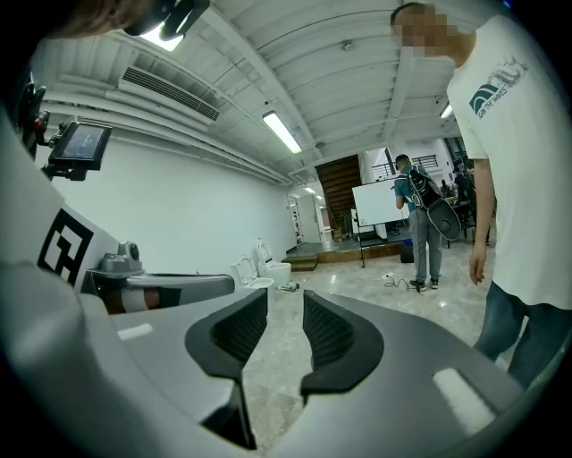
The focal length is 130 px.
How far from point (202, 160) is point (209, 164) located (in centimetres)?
14.9

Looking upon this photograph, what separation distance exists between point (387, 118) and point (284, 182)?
313.5 cm

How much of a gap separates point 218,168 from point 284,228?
2.597 meters

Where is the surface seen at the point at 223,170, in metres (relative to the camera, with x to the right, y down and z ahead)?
(-1.234, -1.046, 2.406)

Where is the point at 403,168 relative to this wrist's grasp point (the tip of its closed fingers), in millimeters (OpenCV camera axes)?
(1480, -746, 1204)

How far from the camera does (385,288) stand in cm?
153.0

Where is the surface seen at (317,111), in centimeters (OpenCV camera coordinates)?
(50.3, -182.2, 178.4)

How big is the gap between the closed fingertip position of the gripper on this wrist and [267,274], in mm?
2460

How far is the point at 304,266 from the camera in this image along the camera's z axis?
10.502 feet

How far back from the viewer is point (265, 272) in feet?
7.836

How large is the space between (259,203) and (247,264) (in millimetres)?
1751

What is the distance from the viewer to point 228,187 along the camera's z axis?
2462mm

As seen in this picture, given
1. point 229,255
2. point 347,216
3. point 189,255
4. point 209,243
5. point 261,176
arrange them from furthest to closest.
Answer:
point 347,216 → point 261,176 → point 229,255 → point 209,243 → point 189,255

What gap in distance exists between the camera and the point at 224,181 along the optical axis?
2401 millimetres

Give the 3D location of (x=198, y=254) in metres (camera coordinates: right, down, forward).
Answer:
(-1.271, 0.448, 1.722)

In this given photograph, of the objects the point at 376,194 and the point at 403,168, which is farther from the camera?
the point at 376,194

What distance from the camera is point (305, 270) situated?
3.094m

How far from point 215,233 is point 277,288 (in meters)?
1.461

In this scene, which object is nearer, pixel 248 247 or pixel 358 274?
pixel 358 274

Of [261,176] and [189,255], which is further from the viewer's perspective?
[261,176]

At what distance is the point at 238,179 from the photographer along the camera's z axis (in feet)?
9.013

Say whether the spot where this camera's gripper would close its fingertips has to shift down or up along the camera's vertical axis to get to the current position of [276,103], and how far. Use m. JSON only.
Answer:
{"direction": "up", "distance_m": 1.757}

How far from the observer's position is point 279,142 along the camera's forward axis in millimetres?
2540

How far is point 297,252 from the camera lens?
4049 millimetres

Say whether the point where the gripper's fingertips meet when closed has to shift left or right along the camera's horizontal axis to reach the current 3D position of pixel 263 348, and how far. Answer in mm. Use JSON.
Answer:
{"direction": "left", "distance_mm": 217}

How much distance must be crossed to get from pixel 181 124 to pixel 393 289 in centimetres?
344.8

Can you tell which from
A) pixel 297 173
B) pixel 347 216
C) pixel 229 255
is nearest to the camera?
pixel 229 255
